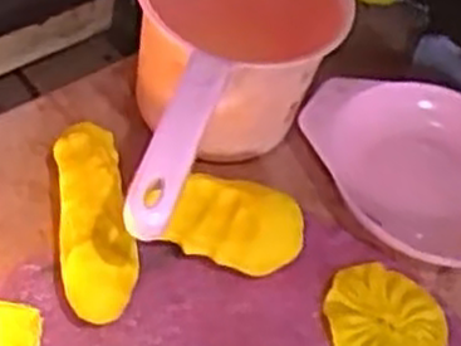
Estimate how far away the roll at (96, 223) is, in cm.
61.1
